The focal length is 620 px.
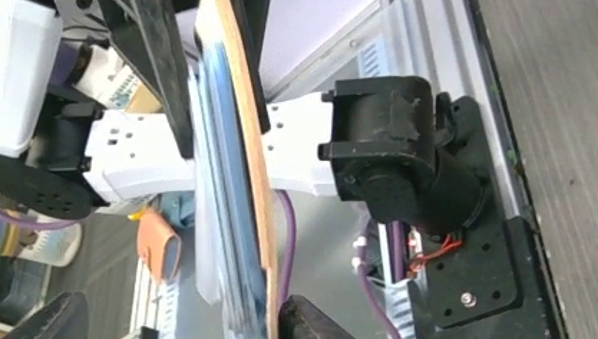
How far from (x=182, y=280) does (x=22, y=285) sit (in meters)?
3.332

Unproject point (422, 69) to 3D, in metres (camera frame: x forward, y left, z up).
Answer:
(0.643, -0.116, 0.095)

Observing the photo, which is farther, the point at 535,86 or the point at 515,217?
the point at 535,86

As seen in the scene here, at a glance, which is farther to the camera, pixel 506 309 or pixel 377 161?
pixel 506 309

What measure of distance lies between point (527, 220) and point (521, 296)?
64 millimetres

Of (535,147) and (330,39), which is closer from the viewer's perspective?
(535,147)

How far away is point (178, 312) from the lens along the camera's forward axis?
79.3 cm

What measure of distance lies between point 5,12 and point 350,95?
0.772 ft

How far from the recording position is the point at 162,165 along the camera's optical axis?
18.27 inches

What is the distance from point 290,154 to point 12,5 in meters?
0.206

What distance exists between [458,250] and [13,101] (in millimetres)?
349

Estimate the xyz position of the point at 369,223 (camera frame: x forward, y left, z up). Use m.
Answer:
(0.605, -0.064, -0.052)

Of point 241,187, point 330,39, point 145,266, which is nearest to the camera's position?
point 241,187

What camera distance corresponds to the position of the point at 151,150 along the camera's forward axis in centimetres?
46.7

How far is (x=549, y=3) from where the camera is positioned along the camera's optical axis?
1.854 feet

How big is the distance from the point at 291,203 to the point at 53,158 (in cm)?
30.9

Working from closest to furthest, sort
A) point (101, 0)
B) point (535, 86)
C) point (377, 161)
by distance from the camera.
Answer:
point (101, 0), point (377, 161), point (535, 86)

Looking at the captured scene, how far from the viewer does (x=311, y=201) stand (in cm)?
68.9

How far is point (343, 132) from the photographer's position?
446 millimetres

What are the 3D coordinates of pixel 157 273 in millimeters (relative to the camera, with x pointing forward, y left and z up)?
(845, 199, -145)

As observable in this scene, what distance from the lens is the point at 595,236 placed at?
1.455ft

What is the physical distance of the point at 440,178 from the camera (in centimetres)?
47.4

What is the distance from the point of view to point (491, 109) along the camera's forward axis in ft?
1.833
